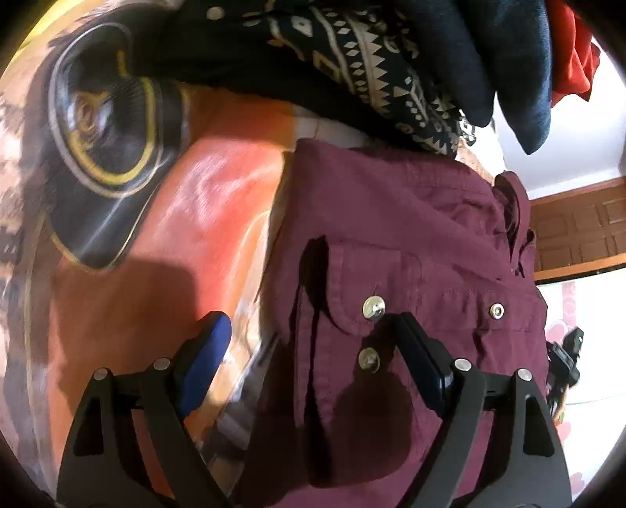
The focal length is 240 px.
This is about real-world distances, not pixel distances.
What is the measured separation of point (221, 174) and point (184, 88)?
0.220 ft

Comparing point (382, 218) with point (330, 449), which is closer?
point (330, 449)

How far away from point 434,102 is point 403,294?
0.447ft

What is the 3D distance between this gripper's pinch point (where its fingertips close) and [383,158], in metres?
0.106

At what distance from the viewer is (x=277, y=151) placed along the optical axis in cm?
13.3

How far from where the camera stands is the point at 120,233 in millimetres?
88

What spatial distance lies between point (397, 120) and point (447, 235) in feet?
0.268

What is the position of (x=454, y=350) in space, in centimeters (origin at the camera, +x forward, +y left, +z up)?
(11.6, -8.3, -5.8)

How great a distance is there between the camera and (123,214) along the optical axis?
0.292 ft

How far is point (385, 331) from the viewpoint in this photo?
10.7 cm

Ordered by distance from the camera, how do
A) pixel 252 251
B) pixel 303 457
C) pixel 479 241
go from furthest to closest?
1. pixel 479 241
2. pixel 252 251
3. pixel 303 457

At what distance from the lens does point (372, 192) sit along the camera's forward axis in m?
0.128

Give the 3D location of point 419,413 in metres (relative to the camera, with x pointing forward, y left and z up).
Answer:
(0.096, -0.055, -0.084)

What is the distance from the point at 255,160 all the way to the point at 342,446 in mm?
153

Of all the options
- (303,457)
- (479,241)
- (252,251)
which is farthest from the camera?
(479,241)

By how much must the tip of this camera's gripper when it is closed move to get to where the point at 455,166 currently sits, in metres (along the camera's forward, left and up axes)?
(0.028, -0.113, 0.103)

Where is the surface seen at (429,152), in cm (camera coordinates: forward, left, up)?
(15.5, -8.7, 7.5)

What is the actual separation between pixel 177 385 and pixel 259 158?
118mm

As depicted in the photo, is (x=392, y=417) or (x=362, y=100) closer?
(x=392, y=417)

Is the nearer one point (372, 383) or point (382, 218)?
point (372, 383)

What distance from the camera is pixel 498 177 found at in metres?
0.223

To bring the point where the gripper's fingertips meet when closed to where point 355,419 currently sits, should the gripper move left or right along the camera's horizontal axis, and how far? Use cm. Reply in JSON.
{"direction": "right", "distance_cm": 2.0}

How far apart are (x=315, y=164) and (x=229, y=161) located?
47 millimetres

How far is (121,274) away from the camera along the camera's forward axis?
88 millimetres

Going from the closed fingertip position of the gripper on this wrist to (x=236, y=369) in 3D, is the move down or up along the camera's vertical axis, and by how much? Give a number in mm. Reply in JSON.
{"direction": "down", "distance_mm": 24}

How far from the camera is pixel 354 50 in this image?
0.090 meters

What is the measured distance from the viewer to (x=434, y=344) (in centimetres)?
8.1
